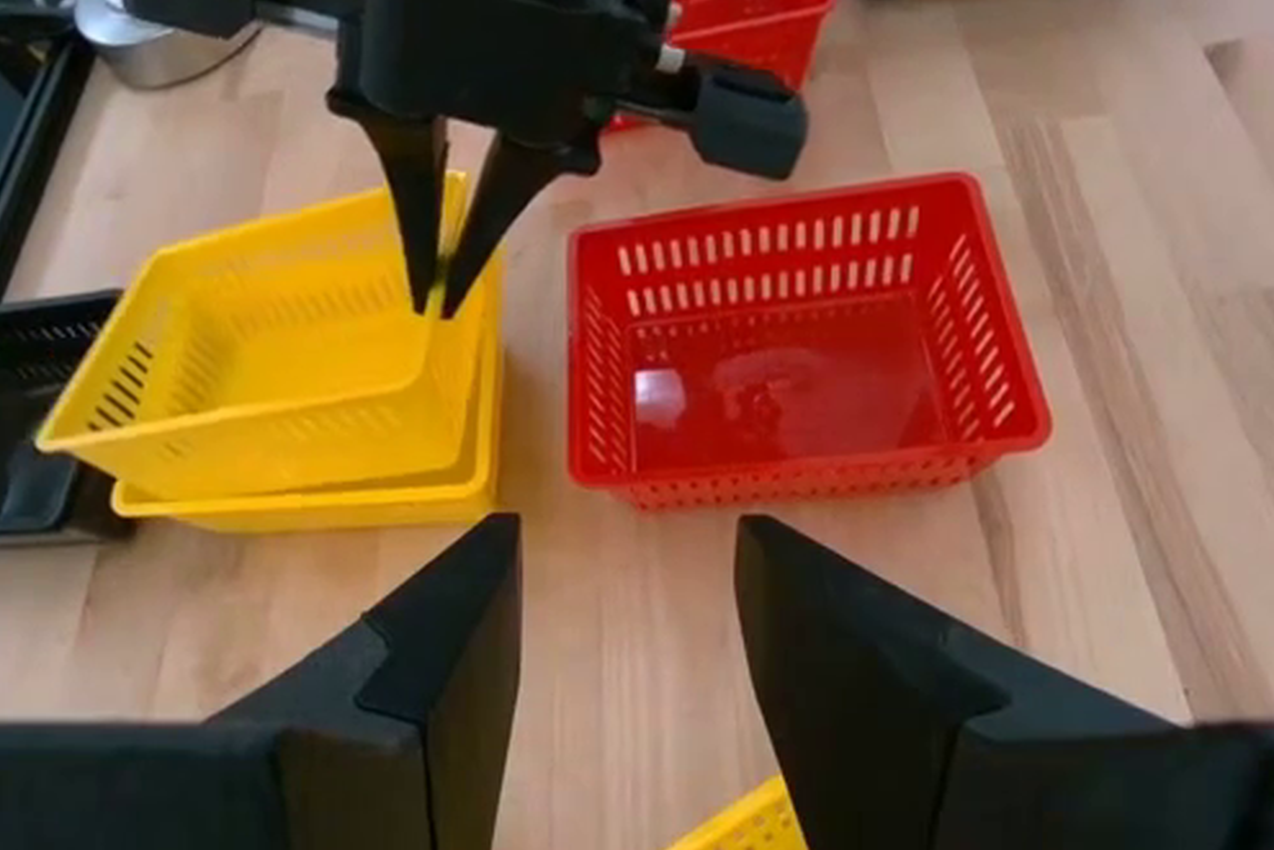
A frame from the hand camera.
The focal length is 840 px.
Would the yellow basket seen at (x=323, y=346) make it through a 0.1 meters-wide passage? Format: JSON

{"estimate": false}

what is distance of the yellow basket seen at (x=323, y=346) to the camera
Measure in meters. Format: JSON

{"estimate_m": 0.380}

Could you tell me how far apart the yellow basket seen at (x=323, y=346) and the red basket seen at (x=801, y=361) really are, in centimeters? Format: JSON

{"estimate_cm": 21.0}

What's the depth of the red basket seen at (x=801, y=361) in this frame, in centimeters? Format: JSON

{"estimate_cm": 33.8}

